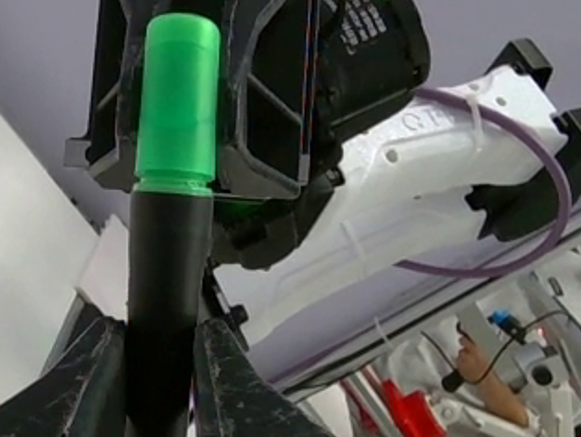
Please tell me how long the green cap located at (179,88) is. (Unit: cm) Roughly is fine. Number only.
3
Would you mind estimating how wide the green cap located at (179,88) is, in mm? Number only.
14
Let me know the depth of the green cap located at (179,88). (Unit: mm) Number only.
137
